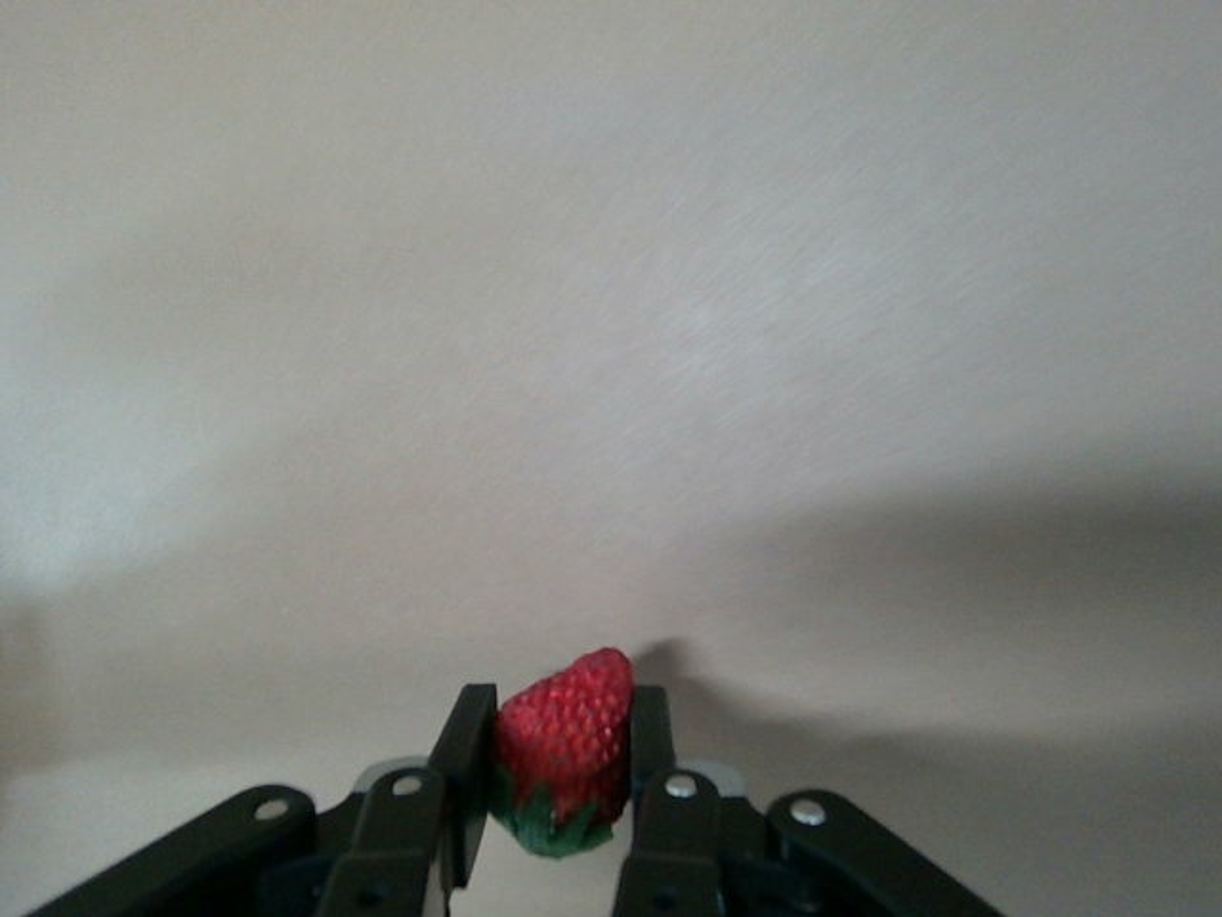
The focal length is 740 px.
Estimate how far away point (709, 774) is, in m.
0.138
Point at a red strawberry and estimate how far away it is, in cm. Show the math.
Position in the image: (562, 730)
Endpoints: (556, 856), (566, 669)
Apparent size = sqrt((566 - 556)**2 + (856 - 669)**2) = 187 px
Real size ~ 3.3 cm
Distance = focal length * real size / apparent size = 740 * 3.3 / 187 = 13.1 cm
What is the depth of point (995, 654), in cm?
14.5
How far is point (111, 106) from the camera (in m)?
0.231
